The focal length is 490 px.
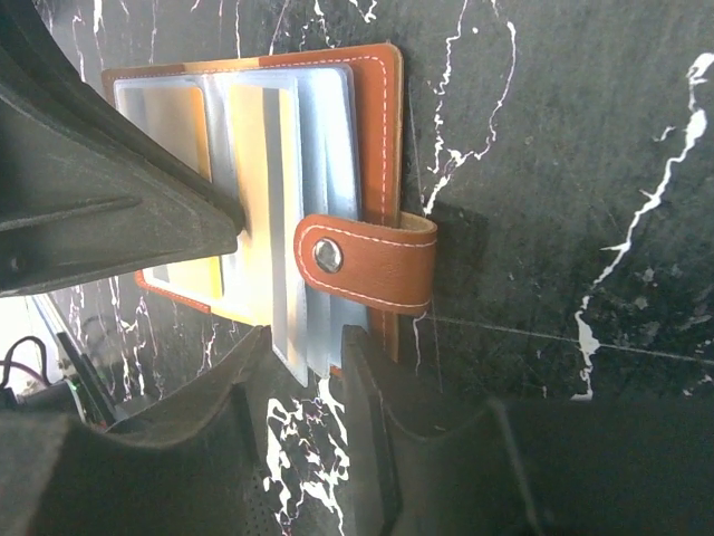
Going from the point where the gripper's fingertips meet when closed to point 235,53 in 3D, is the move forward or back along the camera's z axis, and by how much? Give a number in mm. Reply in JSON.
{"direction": "forward", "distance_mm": 21}

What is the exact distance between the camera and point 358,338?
0.411 ft

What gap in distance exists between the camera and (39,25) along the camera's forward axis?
16.3 centimetres

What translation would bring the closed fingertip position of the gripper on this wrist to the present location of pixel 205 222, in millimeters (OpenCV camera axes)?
(-29, -34, 12)

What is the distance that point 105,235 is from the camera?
0.15 metres

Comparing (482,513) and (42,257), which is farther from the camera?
(42,257)

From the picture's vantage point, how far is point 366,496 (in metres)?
0.09

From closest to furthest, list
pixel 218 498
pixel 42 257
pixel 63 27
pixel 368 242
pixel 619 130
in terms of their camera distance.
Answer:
pixel 218 498 < pixel 619 130 < pixel 368 242 < pixel 42 257 < pixel 63 27

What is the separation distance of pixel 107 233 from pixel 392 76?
105 millimetres

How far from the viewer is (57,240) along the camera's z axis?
15.3 centimetres

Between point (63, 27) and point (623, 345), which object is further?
point (63, 27)

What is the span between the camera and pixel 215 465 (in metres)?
0.06

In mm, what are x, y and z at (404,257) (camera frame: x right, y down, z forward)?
(11, -3, 117)

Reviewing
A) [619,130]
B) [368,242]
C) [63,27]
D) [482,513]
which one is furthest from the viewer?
[63,27]

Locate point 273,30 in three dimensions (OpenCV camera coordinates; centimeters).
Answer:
(-2.7, -7.5, 15.2)

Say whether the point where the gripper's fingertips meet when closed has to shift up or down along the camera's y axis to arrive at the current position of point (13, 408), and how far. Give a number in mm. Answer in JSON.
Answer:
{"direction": "down", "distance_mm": 125}

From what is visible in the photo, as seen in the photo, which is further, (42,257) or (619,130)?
(42,257)

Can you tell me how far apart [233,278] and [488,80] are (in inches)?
4.64

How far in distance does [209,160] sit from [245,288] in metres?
0.05

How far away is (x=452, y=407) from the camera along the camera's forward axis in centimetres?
8.3

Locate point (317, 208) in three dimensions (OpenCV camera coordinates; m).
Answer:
(-0.012, -0.017, 0.139)

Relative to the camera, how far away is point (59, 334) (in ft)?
1.86

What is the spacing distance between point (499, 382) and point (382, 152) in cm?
6.6

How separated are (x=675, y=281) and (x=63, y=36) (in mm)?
356

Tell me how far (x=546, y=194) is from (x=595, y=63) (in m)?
0.03

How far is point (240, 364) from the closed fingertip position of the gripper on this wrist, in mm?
44

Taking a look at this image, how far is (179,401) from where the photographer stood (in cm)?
8.3
